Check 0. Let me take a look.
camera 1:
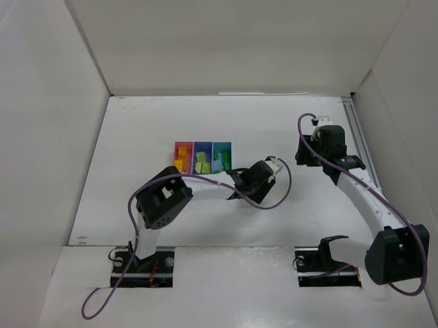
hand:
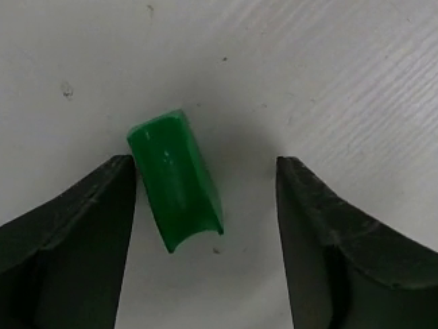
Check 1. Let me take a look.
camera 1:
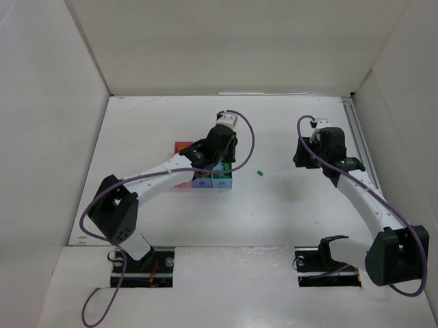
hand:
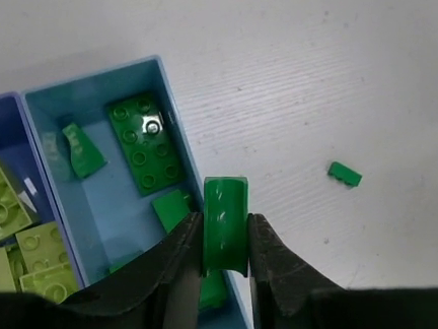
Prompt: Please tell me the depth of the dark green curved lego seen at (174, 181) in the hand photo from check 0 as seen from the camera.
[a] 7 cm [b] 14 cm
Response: [b]

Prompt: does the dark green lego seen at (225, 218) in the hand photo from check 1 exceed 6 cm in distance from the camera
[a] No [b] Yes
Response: [b]

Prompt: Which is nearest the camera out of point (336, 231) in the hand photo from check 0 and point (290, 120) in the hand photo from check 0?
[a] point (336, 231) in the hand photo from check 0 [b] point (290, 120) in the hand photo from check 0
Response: [a]

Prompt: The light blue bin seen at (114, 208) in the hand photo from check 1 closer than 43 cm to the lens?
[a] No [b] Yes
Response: [b]

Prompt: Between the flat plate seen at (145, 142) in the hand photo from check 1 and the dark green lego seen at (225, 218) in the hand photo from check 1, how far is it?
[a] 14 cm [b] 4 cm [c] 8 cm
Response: [a]

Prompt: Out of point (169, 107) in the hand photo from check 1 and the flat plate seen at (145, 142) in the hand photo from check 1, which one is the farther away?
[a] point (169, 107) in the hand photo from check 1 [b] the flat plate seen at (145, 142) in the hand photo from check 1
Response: [b]

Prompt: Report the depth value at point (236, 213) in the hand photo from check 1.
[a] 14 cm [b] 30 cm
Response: [a]

